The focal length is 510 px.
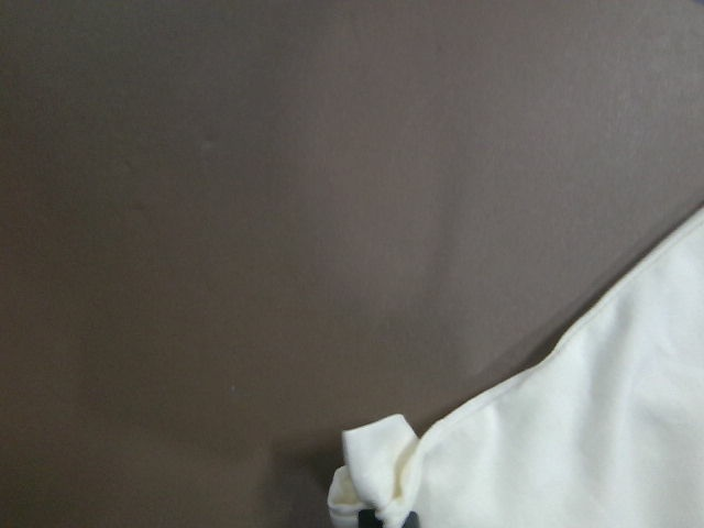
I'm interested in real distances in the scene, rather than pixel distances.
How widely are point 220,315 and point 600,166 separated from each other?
0.142 m

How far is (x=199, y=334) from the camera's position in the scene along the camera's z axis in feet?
0.567

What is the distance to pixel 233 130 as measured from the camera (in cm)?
18.0

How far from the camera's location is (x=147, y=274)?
17.4 centimetres

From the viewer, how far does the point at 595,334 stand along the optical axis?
0.178 m

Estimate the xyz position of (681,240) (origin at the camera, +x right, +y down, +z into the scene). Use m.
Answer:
(0.117, -0.010, 0.182)

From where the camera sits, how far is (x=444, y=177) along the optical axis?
0.591 ft

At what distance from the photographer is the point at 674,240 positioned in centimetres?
18.2

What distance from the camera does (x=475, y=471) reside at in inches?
6.89

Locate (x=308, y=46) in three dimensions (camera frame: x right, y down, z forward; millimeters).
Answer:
(-16, -79, 183)

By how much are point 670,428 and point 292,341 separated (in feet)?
0.441

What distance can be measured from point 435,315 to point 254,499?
8.7 centimetres

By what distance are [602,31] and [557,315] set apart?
0.342ft

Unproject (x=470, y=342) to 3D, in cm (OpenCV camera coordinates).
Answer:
(4.1, 2.6, 17.6)

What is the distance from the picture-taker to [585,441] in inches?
6.77

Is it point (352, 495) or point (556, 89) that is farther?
point (556, 89)

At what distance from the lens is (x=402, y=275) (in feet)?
0.580

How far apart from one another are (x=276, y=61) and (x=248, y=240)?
6.5 centimetres

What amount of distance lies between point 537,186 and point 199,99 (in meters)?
0.123
